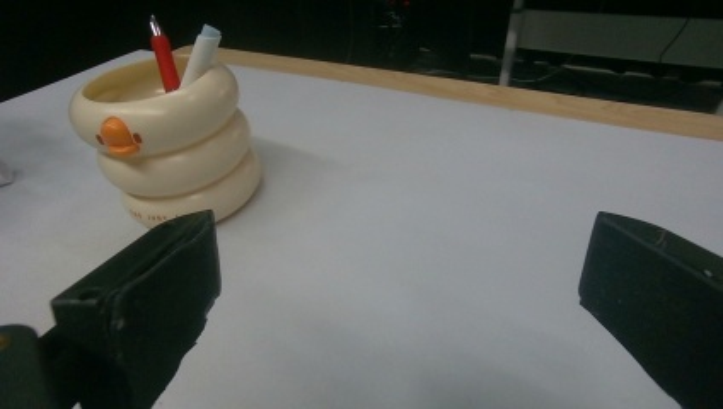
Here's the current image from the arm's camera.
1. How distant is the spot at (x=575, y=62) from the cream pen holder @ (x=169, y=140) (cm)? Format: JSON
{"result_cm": 204.2}
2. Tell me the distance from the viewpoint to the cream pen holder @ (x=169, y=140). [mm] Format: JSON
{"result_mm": 217}
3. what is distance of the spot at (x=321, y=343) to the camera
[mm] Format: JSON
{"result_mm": 197}
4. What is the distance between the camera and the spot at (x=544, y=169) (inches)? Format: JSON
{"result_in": 11.6}
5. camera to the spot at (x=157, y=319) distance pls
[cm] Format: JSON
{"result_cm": 6.4}
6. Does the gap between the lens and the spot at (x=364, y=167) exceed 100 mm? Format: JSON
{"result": true}
